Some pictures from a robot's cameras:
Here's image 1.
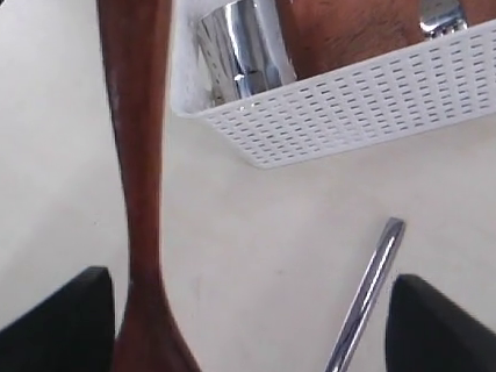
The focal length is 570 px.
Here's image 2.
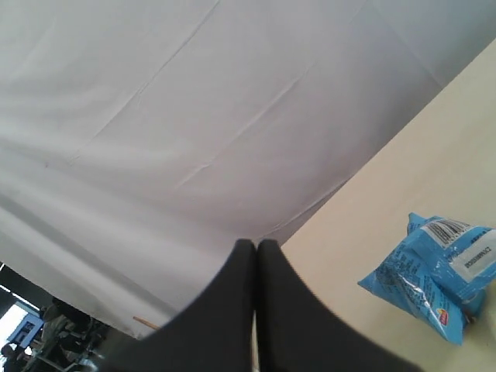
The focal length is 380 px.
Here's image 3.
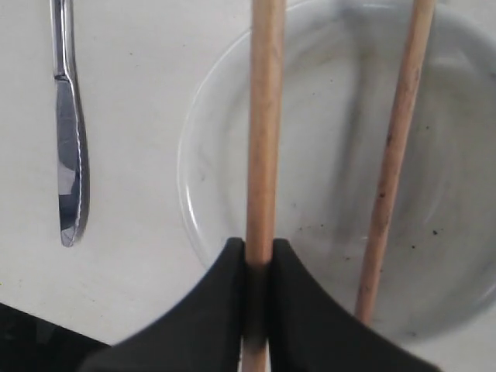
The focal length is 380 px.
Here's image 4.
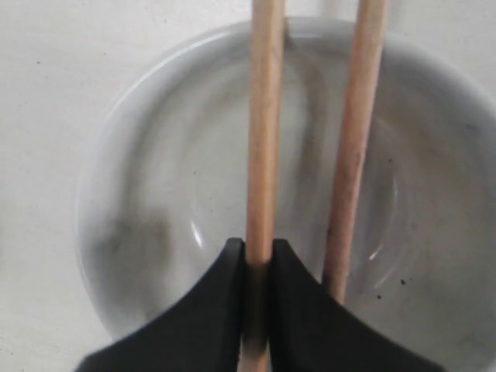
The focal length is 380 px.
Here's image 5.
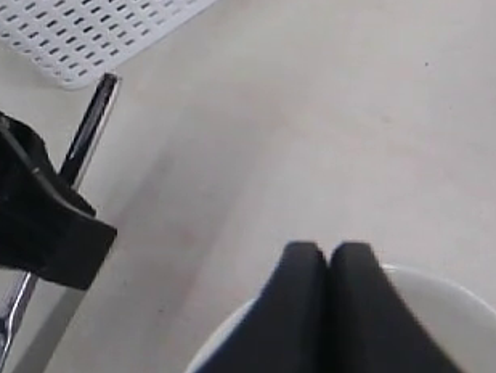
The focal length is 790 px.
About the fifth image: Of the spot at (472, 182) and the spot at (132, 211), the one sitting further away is the spot at (132, 211).
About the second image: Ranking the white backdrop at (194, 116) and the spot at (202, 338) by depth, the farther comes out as the white backdrop at (194, 116).
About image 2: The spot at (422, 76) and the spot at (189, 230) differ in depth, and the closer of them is the spot at (422, 76).
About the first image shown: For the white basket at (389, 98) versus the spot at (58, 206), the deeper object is the spot at (58, 206).
